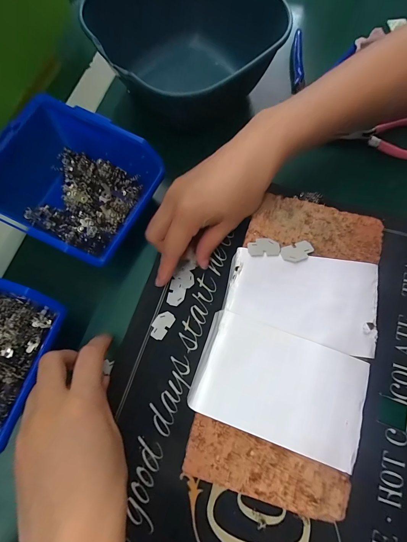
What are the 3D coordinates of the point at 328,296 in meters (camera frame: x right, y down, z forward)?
(0.097, 0.020, 0.205)

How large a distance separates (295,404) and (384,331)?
0.127 m

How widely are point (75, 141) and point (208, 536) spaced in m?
0.371

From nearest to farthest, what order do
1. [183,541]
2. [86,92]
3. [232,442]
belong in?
[232,442], [183,541], [86,92]

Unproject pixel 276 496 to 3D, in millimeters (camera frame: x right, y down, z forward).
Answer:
(48, 147, 172)

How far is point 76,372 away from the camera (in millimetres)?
183

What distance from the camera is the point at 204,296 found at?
0.253 m

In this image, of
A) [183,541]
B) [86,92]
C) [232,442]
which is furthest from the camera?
[86,92]

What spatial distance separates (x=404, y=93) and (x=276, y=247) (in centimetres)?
17.2

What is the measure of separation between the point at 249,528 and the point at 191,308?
0.582ft

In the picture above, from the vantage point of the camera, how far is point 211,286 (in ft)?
0.837

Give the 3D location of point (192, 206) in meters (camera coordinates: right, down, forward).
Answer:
(-0.008, -0.048, 0.192)

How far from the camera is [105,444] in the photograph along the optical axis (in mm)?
161

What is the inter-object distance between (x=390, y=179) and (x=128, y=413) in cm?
36.2

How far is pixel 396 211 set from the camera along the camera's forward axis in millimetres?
288

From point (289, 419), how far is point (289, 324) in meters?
0.066

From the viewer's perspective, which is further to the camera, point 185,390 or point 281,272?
point 185,390

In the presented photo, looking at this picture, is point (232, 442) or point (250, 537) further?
point (250, 537)

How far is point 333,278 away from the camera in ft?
0.687

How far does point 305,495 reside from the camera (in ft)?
0.564

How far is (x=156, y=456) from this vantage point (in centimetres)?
21.6

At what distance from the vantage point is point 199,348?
0.240 meters

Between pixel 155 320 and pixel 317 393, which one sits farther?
pixel 155 320
